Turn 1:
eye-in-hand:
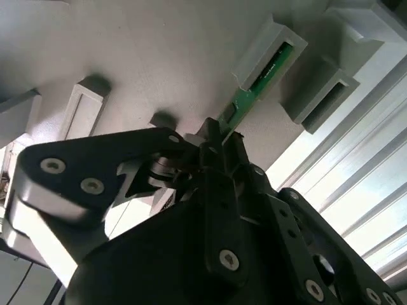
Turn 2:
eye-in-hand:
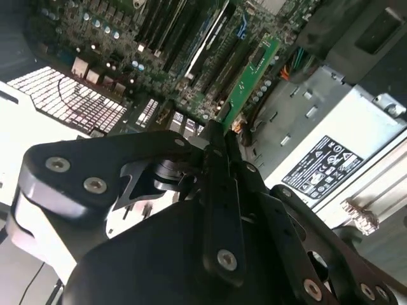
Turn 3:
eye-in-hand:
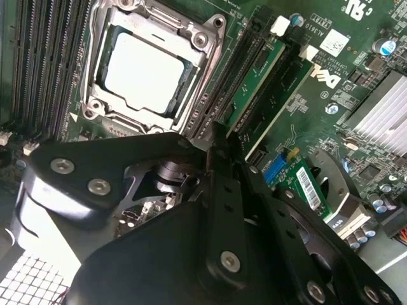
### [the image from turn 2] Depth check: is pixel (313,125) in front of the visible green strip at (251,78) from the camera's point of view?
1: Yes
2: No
2

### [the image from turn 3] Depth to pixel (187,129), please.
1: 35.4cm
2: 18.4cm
2

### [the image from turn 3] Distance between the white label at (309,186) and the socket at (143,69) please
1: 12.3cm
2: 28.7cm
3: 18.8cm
1

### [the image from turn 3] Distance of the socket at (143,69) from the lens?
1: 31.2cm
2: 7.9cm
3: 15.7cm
3

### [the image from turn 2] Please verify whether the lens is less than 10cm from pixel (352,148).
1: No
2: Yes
1

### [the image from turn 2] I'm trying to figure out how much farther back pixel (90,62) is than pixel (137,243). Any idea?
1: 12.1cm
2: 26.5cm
2

